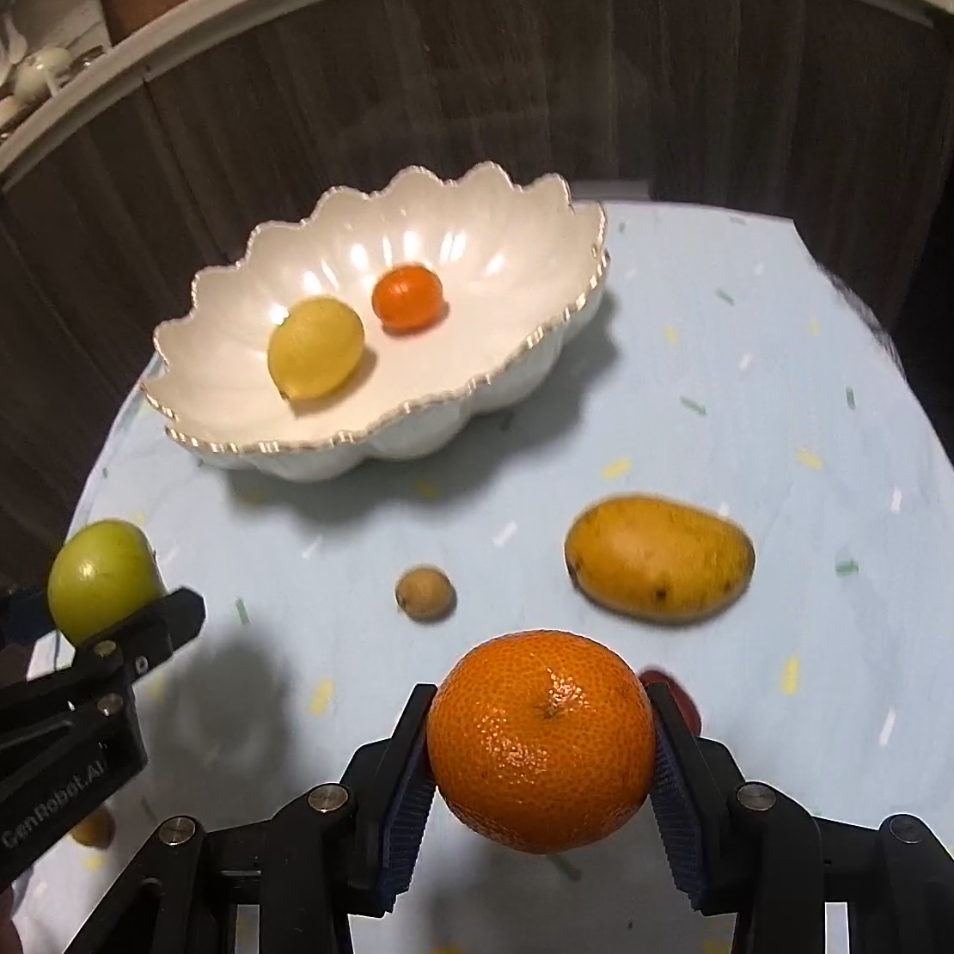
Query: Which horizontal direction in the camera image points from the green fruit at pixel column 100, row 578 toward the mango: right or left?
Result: right
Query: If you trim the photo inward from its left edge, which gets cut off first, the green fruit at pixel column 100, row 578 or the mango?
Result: the green fruit
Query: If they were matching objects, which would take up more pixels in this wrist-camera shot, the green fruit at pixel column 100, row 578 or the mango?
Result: the green fruit
